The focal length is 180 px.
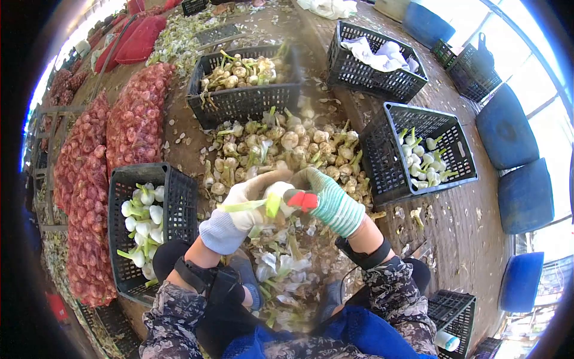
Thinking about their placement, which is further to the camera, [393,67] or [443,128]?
[443,128]

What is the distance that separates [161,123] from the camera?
2.156 feet

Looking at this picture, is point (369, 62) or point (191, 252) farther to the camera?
point (369, 62)

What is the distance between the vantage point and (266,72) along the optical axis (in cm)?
56.5

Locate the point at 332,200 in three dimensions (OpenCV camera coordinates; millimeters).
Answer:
(40, 23, 251)

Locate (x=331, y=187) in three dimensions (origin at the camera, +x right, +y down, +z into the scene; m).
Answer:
(0.040, 0.006, 0.263)

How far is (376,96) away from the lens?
2.555ft

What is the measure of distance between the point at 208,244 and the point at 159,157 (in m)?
0.68

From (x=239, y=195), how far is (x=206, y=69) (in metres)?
0.76

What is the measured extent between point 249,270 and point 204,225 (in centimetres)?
40.0

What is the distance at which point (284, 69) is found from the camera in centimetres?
68.5

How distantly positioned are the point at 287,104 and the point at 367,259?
632 millimetres

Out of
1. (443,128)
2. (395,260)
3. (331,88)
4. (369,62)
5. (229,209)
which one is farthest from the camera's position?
(331,88)

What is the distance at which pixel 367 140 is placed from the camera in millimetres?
651

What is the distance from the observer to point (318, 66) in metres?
0.93

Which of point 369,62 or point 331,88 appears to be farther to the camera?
point 331,88

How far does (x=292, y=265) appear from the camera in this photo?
59.6cm

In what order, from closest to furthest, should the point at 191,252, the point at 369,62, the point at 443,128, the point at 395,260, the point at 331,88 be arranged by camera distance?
the point at 191,252 → the point at 395,260 → the point at 369,62 → the point at 443,128 → the point at 331,88

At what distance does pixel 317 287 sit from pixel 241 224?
525mm

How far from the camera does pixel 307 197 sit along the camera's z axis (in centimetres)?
24.3

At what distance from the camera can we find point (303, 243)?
663 mm

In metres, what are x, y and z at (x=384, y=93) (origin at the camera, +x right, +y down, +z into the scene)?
(0.401, -0.445, 0.766)

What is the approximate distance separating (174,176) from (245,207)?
0.39 m
